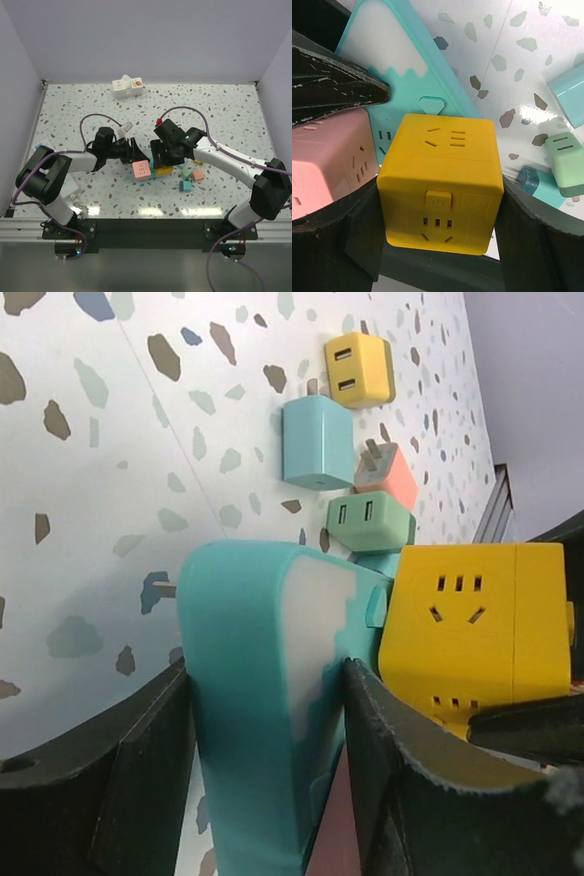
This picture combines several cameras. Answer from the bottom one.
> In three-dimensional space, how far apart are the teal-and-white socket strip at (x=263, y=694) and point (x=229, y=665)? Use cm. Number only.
1.1
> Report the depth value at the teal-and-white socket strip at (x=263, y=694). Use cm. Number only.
11.6
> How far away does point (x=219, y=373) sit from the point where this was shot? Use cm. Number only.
22.3
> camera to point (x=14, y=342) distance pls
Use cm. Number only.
14.9
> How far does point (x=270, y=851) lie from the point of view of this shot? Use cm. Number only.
13.2
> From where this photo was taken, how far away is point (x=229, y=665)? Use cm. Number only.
11.7
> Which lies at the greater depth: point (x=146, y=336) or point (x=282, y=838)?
point (x=146, y=336)
